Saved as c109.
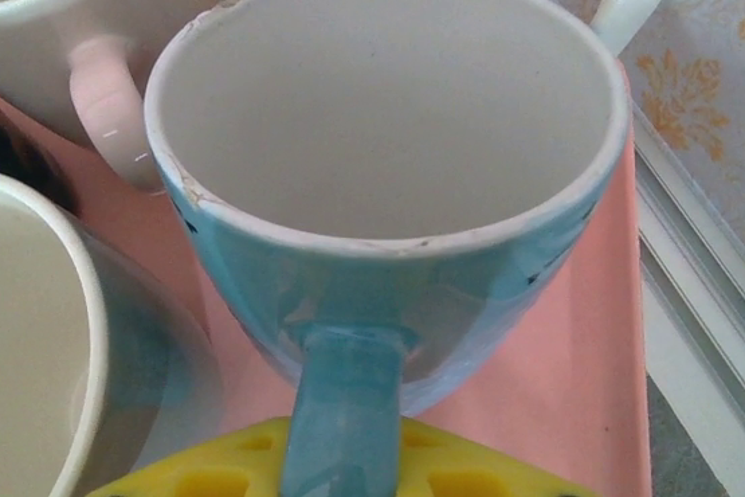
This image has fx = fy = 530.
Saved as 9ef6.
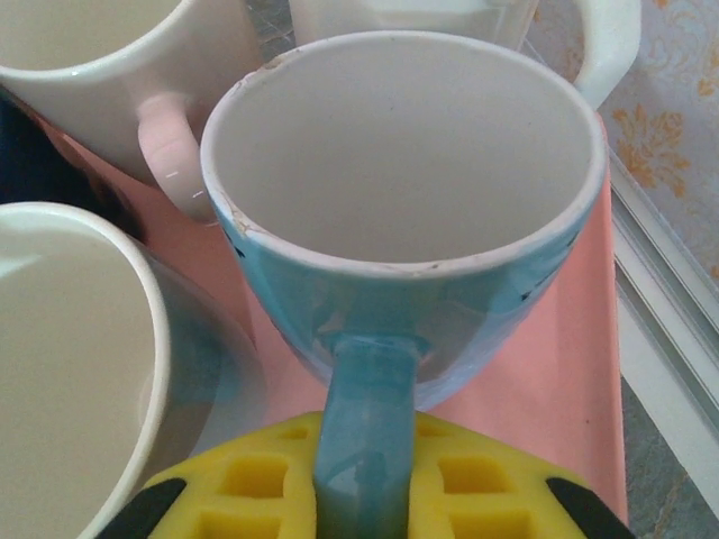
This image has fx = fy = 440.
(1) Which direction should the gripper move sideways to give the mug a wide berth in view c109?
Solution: right
